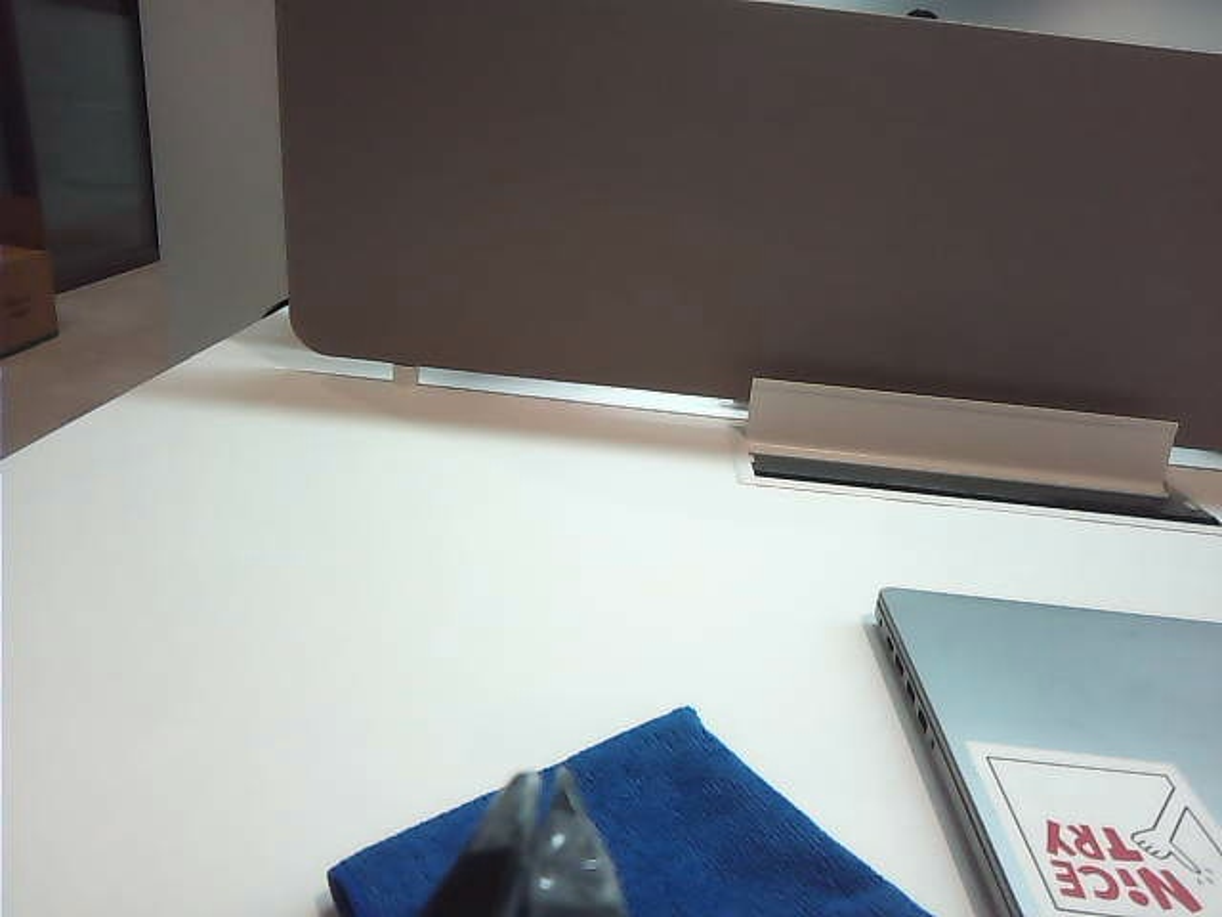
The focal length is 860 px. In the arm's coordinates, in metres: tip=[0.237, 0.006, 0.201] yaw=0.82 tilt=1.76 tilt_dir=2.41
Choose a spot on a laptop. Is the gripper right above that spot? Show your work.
Laptop: at (1089, 747)
Where the gripper would land: below the image
Offset right in the image ≈ 0.221 m
Offset up in the image ≈ 0.244 m
Image right, in the arm's axes = (cos(yaw), sin(yaw)) = (cos(0.82), sin(0.82)) = (0.682, 0.731)
Image up, in the arm's axes = (-sin(yaw), cos(yaw)) = (-0.731, 0.682)
Move = offset right × image right + offset up × image up = 0.221 × (0.682, 0.731) + 0.244 × (-0.731, 0.682) = (-0.028, 0.328) m
New position = tip + move = (0.237, 0.006) + (-0.028, 0.328) = (0.209, 0.334) m
Distance to move = √((-0.028)² + 0.328²) = 0.329 m
Lined up (within 0.02 m)? 0.329 ≥ 0.02, so no
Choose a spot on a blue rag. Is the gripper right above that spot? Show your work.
Blue rag: at (688, 831)
Where the gripper would land: below the image
Offset right in the image ≈ 0.044 m
Offset up in the image ≈ 0.180 m
Image right, in the arm's axes = (cos(yaw), sin(yaw)) = (cos(0.82), sin(0.82)) = (0.682, 0.731)
Image up, in the arm's axes = (-sin(yaw), cos(yaw)) = (-0.731, 0.682)
Move = offset right × image right + offset up × image up = 0.044 × (0.682, 0.731) + 0.180 × (-0.731, 0.682) = (-0.102, 0.155) m
New position = tip + move = (0.237, 0.006) + (-0.102, 0.155) = (0.135, 0.161) m
Distance to move = √((-0.102)² + 0.155²) = 0.186 m
Lined up (within 0.02 m)? 0.186 ≥ 0.02, so no
